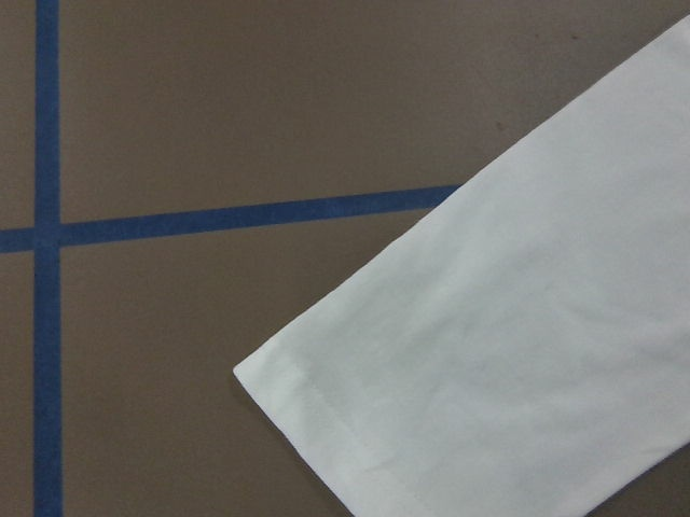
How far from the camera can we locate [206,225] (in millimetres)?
213

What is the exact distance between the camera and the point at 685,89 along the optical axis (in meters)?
0.258

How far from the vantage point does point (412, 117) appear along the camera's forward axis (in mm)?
237

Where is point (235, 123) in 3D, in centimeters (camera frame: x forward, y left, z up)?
(22.6, 5.0, 6.2)

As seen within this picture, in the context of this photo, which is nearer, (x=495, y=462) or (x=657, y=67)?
(x=495, y=462)

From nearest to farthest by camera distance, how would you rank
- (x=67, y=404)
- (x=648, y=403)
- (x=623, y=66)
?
1. (x=67, y=404)
2. (x=648, y=403)
3. (x=623, y=66)

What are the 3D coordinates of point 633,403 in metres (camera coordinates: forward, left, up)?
(0.212, -0.122, -0.060)

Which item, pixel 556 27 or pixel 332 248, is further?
pixel 556 27

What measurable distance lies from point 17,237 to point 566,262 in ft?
0.767

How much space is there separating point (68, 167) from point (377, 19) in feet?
0.524

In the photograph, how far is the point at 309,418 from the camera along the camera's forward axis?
0.646 feet

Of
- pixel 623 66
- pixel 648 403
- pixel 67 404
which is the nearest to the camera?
pixel 67 404

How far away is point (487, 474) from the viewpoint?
19.8cm

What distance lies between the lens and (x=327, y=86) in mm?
236

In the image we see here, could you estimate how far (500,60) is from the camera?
0.250m

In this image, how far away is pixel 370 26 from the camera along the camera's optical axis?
0.247 meters

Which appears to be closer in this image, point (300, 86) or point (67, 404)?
point (67, 404)

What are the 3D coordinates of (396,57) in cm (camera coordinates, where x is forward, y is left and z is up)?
(24.4, -2.5, 9.9)

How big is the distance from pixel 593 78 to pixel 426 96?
0.293ft

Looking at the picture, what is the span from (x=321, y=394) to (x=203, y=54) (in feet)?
0.536

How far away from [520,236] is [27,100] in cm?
22.6

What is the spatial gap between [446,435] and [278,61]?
0.599 feet

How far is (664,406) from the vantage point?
21.3cm
